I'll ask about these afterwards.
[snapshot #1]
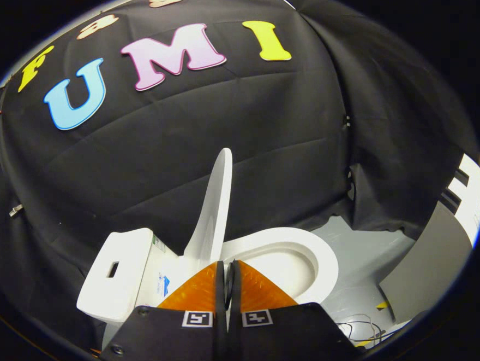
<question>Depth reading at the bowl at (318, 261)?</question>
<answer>about 41.2 cm</answer>
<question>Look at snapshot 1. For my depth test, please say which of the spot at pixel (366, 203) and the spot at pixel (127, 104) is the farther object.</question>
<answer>the spot at pixel (366, 203)</answer>
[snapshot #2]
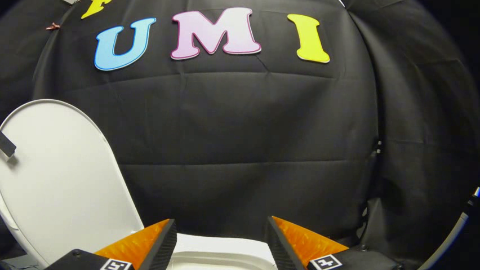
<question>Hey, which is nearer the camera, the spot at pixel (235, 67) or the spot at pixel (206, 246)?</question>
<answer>the spot at pixel (206, 246)</answer>
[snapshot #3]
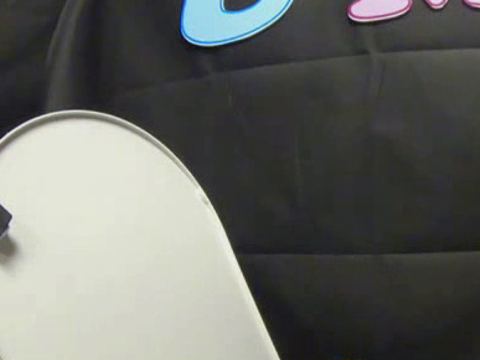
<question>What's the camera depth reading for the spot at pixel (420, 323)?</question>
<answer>about 60.0 cm</answer>
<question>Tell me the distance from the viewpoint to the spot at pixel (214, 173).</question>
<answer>about 81.4 cm</answer>
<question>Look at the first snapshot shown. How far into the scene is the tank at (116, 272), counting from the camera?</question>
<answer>about 31.4 cm</answer>
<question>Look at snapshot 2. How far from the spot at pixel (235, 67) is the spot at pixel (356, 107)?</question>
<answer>about 56.4 cm</answer>
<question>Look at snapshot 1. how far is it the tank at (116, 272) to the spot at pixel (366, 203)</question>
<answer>about 133.3 cm</answer>
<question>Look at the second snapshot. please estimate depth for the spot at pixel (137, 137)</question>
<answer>about 63.1 cm</answer>
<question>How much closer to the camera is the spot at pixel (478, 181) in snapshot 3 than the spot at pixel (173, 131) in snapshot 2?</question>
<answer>9.0 cm</answer>
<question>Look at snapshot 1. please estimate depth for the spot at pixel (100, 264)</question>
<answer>about 34.4 cm</answer>
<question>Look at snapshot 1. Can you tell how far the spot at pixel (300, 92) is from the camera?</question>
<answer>about 68.9 cm</answer>
